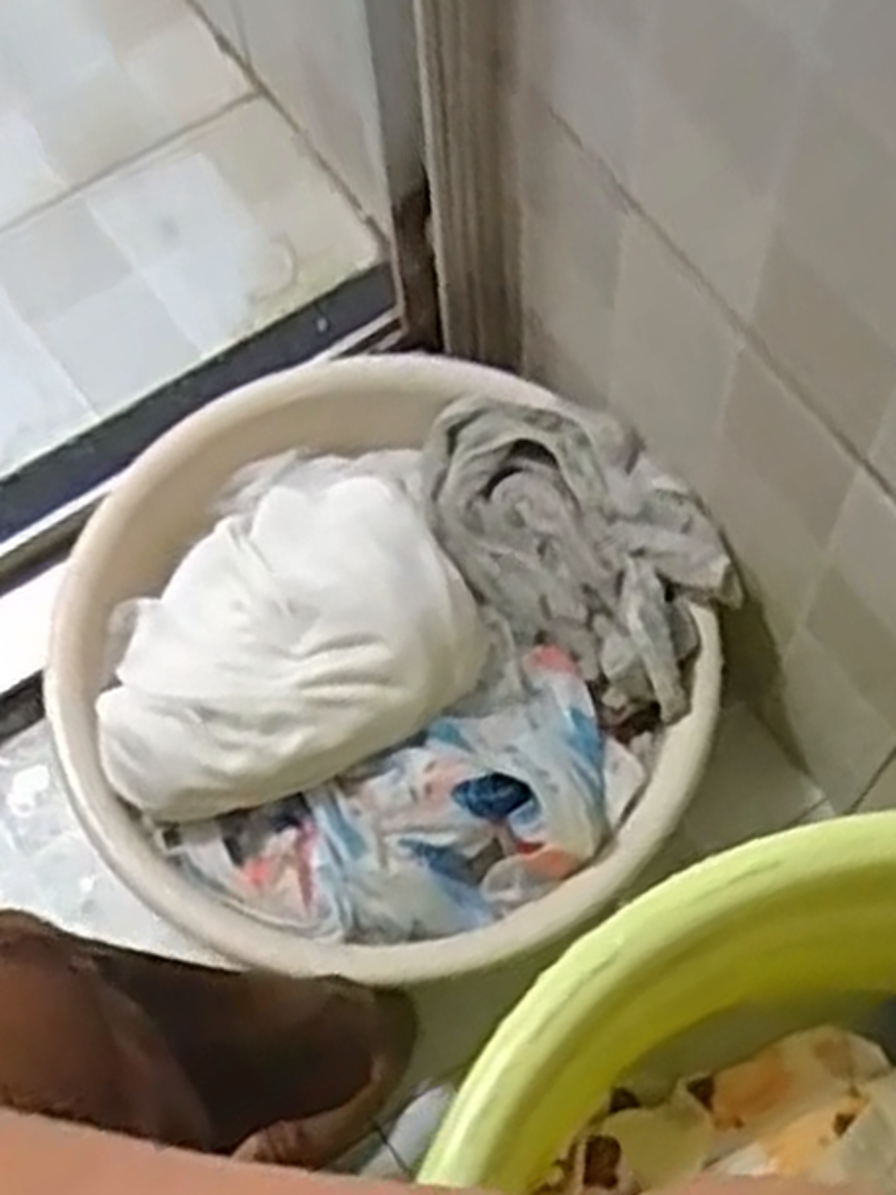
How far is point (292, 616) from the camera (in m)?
0.674
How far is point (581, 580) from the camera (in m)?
0.729
